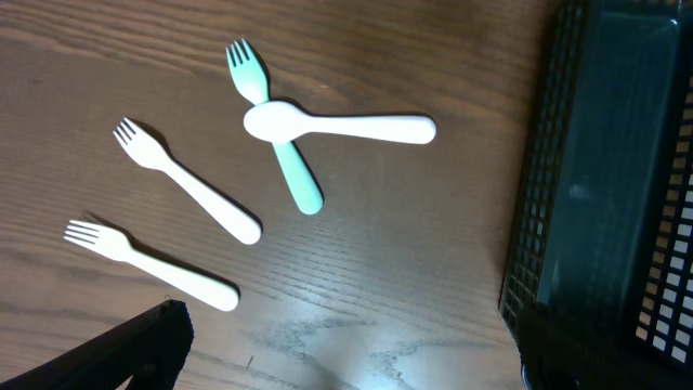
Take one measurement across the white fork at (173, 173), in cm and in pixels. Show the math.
Real span ≈ 15.9 cm
Edges: (117, 128), (257, 241)
Span in pixels = √((257 - 117)² + (241 - 128)²) = 180 px
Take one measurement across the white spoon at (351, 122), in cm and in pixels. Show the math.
Real span ≈ 15.8 cm
Edges: (244, 121), (433, 123)
Span in pixels = √((433 - 244)² + (123 - 121)²) = 189 px
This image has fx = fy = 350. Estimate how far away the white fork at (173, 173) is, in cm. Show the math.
Distance from the camera = focal length × real span / span in pixels = 350 × 15.9 / 180 = 30.9 cm
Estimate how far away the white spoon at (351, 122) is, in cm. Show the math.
Distance from the camera = focal length × real span / span in pixels = 350 × 15.8 / 189 = 29.3 cm
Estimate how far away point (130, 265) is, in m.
0.317
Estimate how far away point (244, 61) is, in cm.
29.3
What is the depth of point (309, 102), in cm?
29.7
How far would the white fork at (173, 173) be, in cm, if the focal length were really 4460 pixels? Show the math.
Distance from the camera = focal length × real span / span in pixels = 4460 × 15.9 / 180 = 394.0 cm
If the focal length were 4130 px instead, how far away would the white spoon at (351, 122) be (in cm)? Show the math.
Distance from the camera = focal length × real span / span in pixels = 4130 × 15.8 / 189 = 345.3 cm
